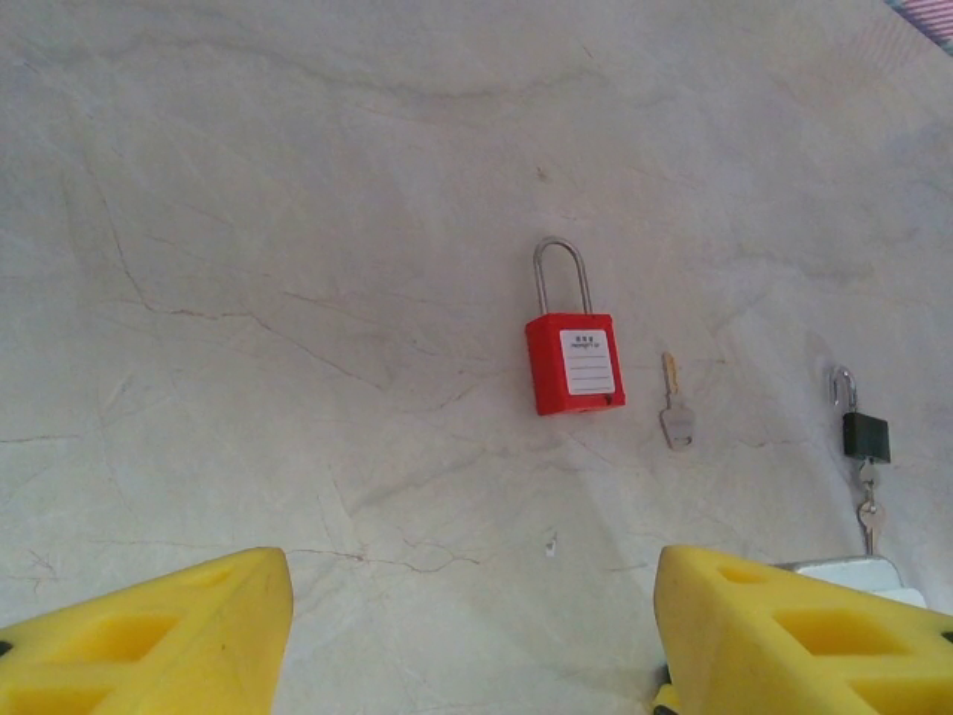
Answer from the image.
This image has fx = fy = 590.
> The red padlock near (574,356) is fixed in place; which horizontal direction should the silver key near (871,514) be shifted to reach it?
Left
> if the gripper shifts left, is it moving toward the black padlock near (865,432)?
No
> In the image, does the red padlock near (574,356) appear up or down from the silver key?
Up
